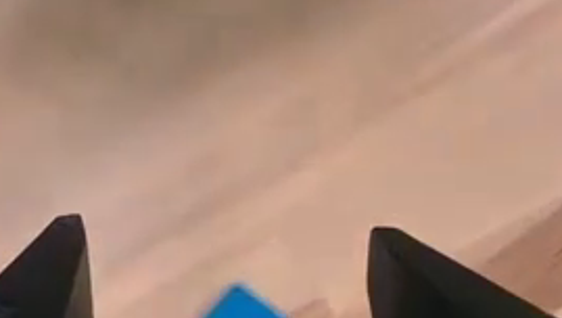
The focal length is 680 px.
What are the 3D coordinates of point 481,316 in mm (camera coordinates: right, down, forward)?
(22, 17, 76)

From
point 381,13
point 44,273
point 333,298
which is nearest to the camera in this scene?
point 44,273

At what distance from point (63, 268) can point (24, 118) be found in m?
0.202

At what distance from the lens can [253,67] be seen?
26.4 cm

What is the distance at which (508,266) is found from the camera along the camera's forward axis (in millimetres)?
285

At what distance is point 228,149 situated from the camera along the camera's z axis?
0.888 ft

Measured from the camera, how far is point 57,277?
3.08 inches

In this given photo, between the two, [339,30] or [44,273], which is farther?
[339,30]

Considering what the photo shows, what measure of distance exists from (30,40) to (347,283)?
0.162 metres

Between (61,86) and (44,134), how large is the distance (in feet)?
0.069

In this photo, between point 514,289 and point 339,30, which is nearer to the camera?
point 339,30

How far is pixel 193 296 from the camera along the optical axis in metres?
0.284

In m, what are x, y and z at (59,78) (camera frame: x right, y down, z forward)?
(-0.088, -0.032, 0.262)

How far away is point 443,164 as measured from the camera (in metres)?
0.275

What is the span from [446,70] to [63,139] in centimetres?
15.3

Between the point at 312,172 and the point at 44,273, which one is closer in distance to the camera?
the point at 44,273

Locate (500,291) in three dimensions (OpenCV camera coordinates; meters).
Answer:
(0.026, 0.016, 0.084)

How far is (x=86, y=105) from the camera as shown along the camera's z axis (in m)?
0.265

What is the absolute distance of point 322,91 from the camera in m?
0.266

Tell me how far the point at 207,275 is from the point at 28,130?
0.310ft

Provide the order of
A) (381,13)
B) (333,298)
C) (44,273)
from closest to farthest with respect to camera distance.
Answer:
(44,273) → (381,13) → (333,298)

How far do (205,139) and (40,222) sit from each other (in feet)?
0.257

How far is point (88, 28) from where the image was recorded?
0.258m
